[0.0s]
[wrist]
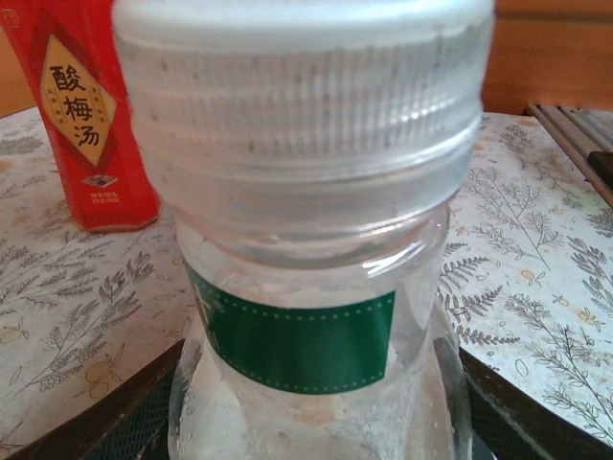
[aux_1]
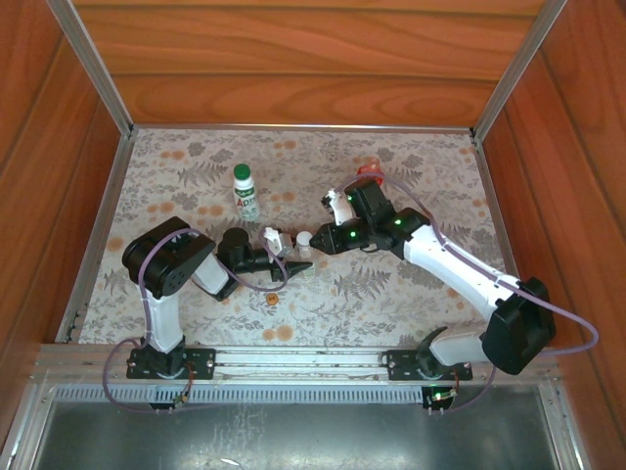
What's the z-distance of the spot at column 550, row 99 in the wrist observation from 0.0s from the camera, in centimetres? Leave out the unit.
57.8

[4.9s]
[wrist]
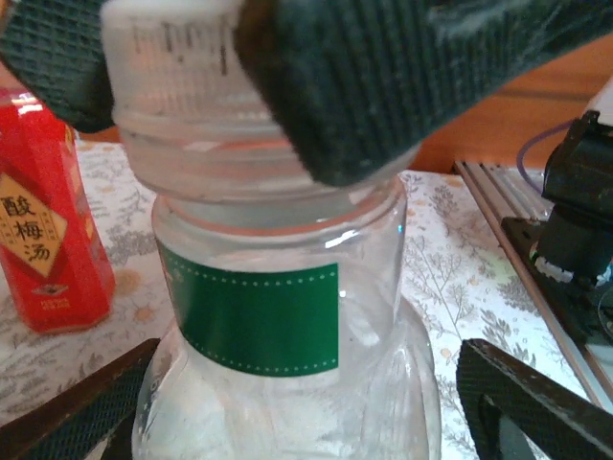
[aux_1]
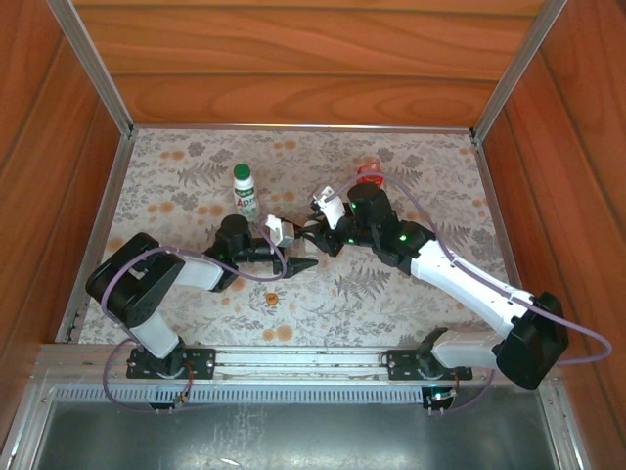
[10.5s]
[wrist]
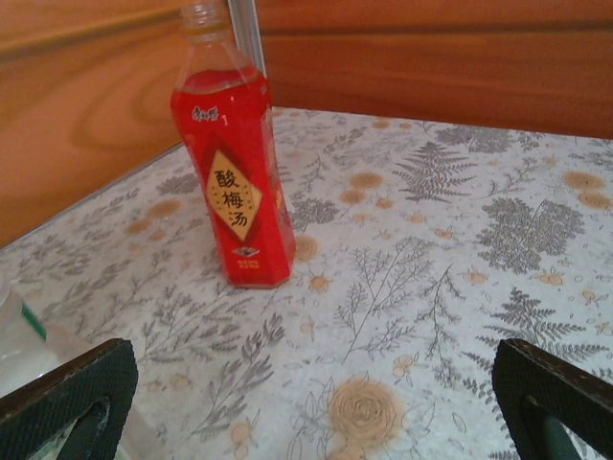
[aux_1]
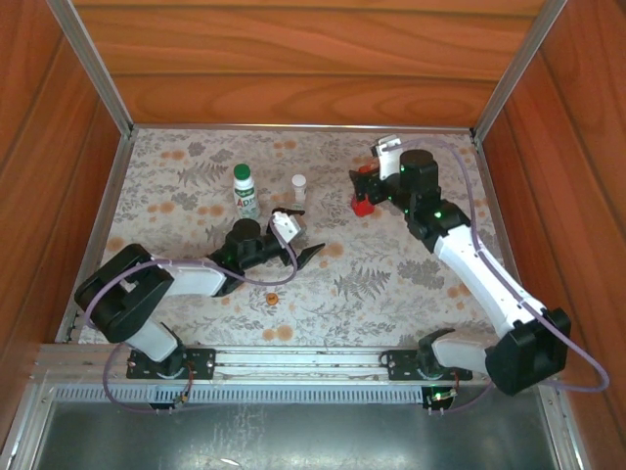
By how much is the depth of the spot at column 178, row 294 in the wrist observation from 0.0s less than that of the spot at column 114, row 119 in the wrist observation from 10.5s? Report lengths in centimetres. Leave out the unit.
33.3

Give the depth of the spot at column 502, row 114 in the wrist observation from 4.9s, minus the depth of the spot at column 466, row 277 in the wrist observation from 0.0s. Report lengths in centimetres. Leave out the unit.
36.3

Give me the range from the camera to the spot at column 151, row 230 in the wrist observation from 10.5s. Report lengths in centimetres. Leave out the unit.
42.6

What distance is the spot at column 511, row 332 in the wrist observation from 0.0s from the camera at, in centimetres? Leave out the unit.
21.1

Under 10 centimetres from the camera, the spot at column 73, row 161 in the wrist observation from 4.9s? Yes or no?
no

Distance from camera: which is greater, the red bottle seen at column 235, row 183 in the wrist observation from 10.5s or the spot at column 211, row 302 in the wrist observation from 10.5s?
spot at column 211, row 302 in the wrist observation from 10.5s

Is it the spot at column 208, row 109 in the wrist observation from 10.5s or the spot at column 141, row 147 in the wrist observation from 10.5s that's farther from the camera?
spot at column 141, row 147 in the wrist observation from 10.5s

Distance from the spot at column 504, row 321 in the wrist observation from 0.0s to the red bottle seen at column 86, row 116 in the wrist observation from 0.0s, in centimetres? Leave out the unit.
28.3

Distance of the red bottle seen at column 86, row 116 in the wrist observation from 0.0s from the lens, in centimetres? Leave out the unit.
23.2

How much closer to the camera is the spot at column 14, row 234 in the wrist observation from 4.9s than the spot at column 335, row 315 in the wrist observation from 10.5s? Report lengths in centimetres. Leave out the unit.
5.9

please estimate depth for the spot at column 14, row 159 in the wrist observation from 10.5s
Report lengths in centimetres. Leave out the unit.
46.3

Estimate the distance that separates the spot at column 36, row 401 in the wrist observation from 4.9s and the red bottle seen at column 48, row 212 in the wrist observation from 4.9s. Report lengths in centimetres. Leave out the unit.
12.3

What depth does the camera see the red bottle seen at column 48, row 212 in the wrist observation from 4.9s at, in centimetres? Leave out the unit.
24.0

